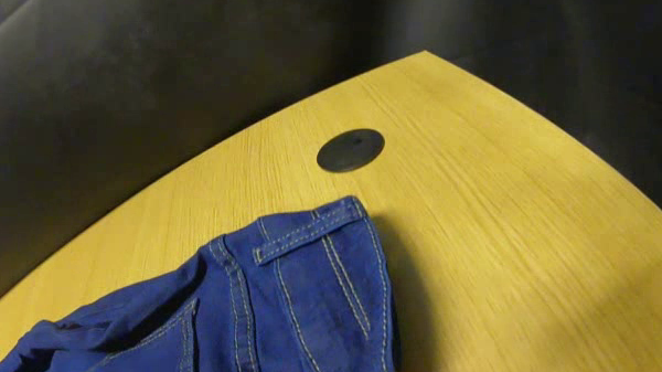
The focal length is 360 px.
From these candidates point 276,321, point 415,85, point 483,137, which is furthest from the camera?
point 415,85

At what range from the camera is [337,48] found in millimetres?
369

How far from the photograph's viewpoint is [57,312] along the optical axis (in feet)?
0.924

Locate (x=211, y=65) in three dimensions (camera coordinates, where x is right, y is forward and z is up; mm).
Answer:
(-122, 330, 142)

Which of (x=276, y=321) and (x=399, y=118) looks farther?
(x=399, y=118)

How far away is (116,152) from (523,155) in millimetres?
390

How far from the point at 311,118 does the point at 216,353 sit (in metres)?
0.258

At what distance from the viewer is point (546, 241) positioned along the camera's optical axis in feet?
0.504

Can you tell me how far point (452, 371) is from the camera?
0.125 meters

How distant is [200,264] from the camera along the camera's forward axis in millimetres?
199

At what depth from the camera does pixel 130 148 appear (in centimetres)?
34.8

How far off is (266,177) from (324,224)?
0.128 meters

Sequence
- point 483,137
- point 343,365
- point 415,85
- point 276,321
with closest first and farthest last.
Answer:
point 343,365 → point 276,321 → point 483,137 → point 415,85

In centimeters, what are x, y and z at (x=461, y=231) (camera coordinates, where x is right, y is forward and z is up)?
(7.1, 18.0, -2.7)

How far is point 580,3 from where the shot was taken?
0.295 meters

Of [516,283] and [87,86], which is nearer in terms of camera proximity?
[516,283]

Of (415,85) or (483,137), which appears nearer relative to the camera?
(483,137)

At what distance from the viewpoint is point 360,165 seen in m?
0.258

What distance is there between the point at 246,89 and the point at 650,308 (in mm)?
396

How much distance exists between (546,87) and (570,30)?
0.109 meters

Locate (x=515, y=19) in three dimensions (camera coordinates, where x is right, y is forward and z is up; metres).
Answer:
(0.224, 0.358, 0.251)

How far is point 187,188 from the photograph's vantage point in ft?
1.112

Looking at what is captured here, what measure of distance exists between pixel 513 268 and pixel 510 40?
0.379 metres
